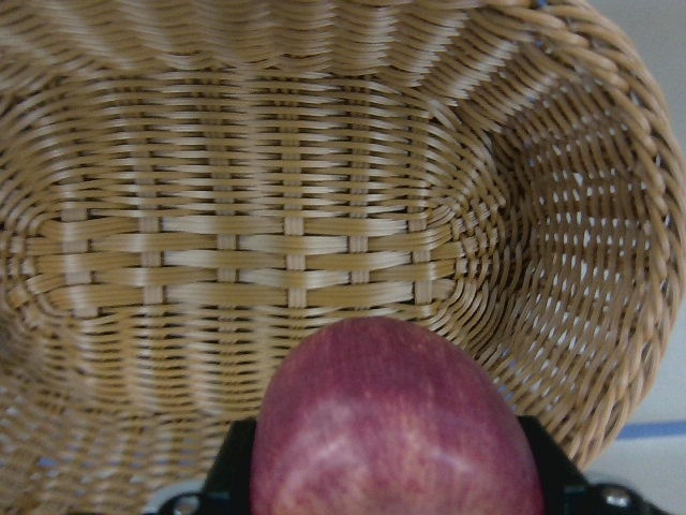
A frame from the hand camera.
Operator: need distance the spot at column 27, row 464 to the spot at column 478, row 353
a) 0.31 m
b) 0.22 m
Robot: b)
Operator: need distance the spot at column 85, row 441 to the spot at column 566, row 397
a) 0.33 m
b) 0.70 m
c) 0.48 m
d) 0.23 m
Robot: d)
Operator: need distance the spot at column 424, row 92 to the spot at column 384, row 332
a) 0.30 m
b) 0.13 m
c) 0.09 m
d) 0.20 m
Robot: b)
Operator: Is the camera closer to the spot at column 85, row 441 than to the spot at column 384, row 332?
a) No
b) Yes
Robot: a)
